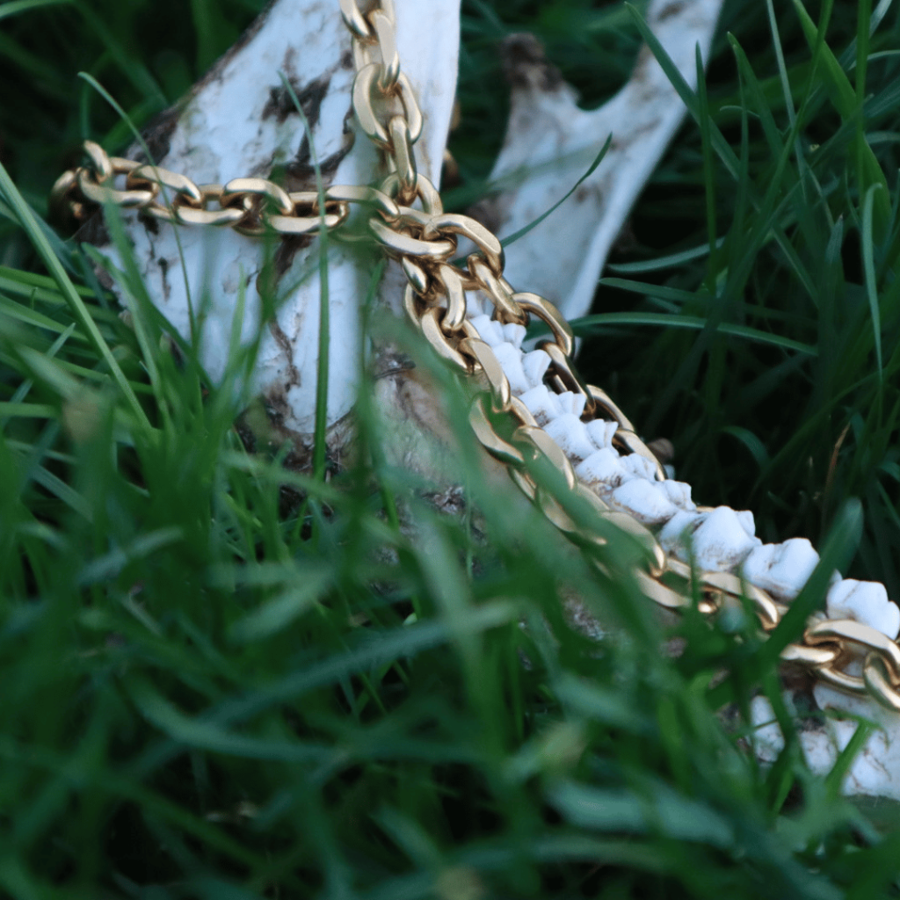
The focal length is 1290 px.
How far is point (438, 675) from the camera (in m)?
0.214
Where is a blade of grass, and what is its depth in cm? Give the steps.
Pixel: (322, 299)
Opposite edges: (282, 72), (322, 479)
Span in pixels = √((322 - 282)² + (479 - 72)²) = 409 px
Physical span ≈ 7.5 cm
Distance = focal length × physical span / span in pixels = 1290 × 7.5 / 409 = 23.7 cm
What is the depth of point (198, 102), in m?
0.291
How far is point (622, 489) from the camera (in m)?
0.248
